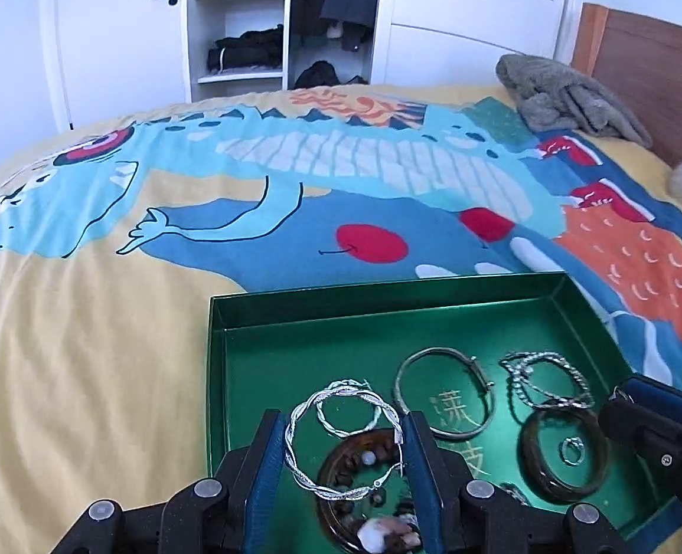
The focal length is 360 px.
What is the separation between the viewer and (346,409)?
0.697ft

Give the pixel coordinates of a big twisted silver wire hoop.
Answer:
(345, 448)

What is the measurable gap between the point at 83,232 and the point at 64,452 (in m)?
0.267

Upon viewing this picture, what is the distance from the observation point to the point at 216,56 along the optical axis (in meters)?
1.286

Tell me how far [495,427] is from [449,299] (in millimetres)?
108

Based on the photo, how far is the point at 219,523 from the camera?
65 millimetres

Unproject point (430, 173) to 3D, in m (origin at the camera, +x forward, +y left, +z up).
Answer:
(0.469, -0.120, 0.142)

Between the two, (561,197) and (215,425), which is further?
(561,197)

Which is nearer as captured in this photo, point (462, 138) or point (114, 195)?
point (114, 195)

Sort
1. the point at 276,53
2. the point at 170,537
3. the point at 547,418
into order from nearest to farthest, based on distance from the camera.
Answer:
1. the point at 170,537
2. the point at 547,418
3. the point at 276,53

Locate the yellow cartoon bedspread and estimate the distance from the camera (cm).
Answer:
[41,365], 21.0 cm

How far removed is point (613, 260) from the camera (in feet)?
1.133

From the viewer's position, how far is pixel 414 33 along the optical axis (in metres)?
1.122

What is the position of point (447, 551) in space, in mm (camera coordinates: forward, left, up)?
(57, -22, -56)

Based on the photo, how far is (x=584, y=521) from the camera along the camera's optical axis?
53mm

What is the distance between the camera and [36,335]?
229 millimetres

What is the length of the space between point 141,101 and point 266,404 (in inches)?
84.49

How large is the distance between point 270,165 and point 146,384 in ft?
1.096

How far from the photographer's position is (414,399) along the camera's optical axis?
0.727 ft
